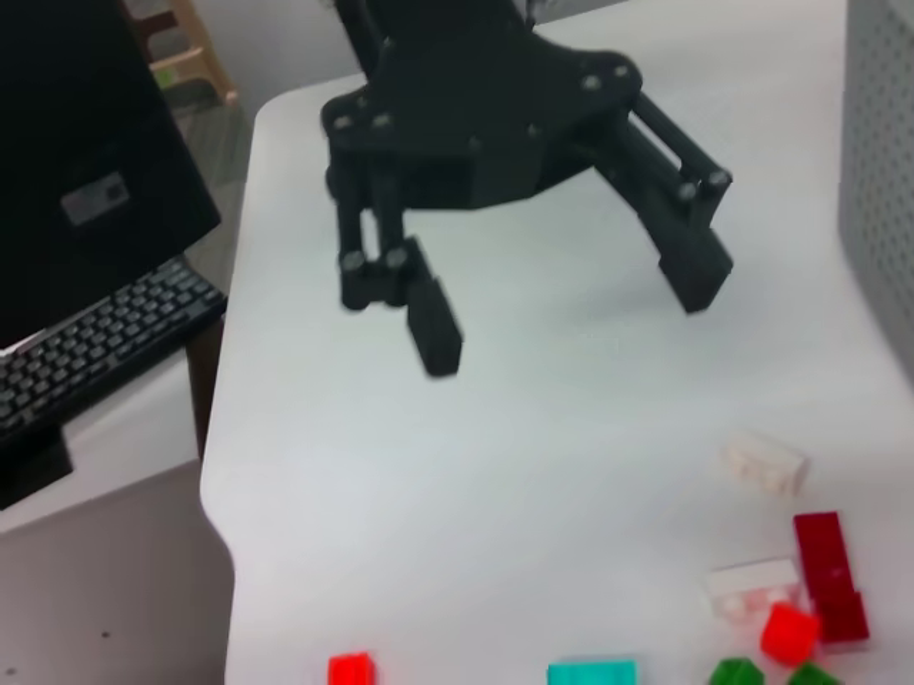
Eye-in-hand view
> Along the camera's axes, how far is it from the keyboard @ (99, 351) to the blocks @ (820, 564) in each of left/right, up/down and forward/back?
right: 45.7 cm, down: 7.3 cm, back: 47.9 cm
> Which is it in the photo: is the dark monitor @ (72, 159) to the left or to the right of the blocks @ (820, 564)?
left
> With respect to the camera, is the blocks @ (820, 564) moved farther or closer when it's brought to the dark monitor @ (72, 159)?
farther
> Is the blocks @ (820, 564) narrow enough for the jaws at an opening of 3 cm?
yes
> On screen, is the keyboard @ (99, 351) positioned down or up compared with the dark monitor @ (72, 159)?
down
